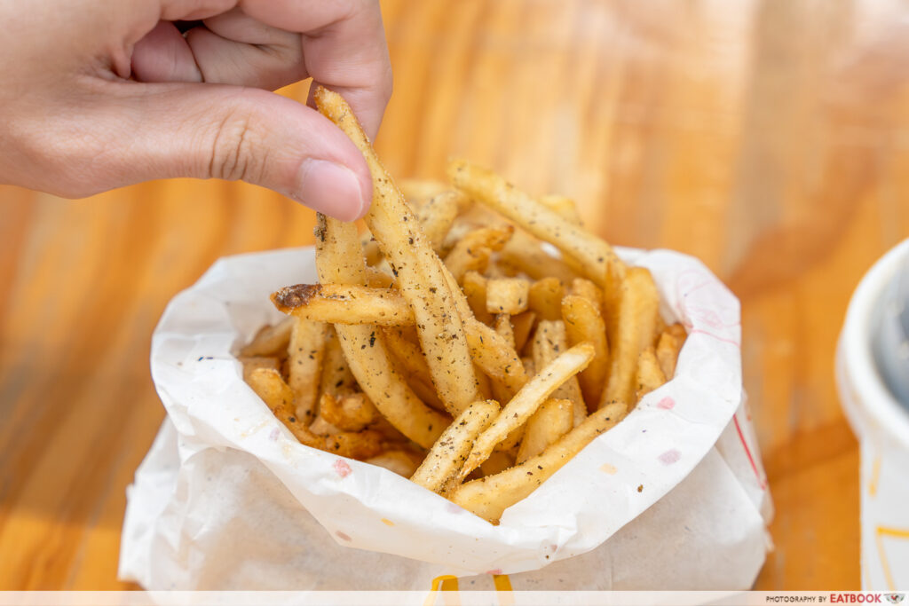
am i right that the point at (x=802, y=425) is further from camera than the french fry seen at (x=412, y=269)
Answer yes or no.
yes
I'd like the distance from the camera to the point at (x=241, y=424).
It's about 27.2 centimeters away.
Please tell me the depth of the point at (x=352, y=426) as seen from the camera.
Close to 28.4 centimeters.
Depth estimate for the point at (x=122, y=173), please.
About 26.4 centimeters.
